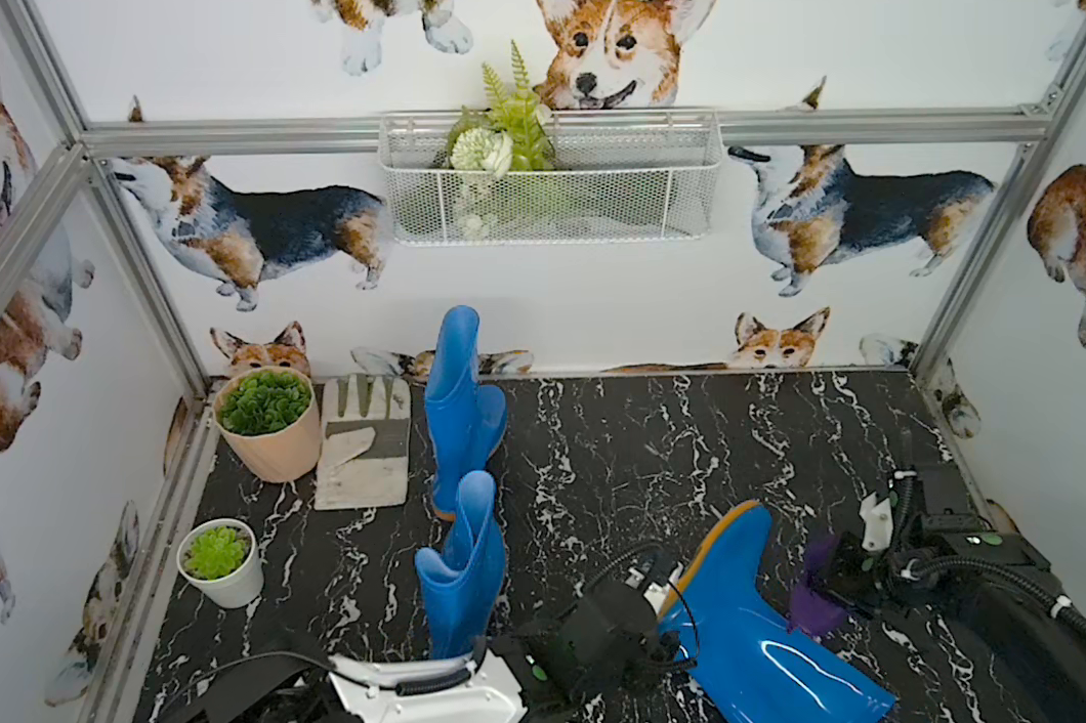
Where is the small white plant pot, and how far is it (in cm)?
(219, 555), 91.3 cm
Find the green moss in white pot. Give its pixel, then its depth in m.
(217, 551), 0.910 m
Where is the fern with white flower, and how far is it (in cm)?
(508, 131), 83.5 cm
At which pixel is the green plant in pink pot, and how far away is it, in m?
(253, 403), 1.040 m
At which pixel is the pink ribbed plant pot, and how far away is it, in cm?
(268, 418), 104.3 cm
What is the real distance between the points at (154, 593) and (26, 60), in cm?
65.0
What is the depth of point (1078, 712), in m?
0.49
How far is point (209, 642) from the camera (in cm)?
95.3
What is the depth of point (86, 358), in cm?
94.8
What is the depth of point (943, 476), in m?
0.69
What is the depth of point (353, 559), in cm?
102.8
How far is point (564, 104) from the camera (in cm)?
94.6
